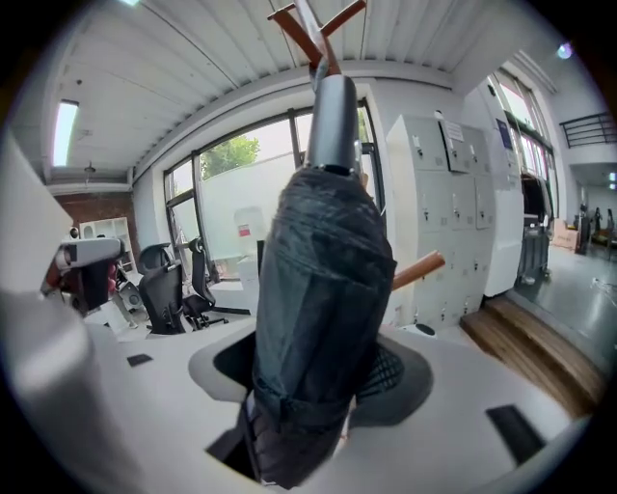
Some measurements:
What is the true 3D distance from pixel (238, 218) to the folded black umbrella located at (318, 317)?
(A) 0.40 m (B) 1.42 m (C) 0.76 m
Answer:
(B)
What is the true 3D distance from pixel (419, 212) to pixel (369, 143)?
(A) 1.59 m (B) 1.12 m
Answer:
(B)
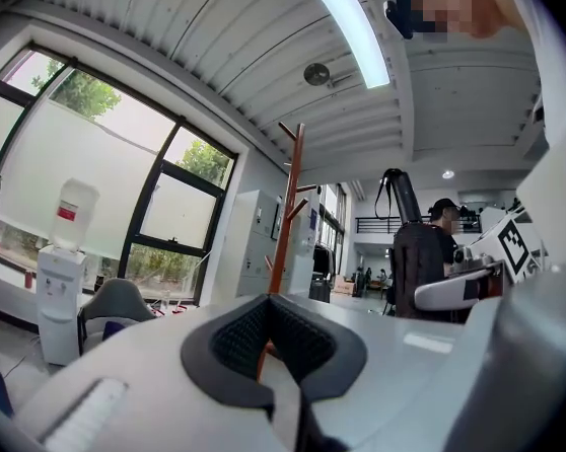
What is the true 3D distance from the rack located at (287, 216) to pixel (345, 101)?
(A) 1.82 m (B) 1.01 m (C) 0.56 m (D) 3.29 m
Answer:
(A)
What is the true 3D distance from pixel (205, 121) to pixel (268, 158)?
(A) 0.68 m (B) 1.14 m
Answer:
(B)
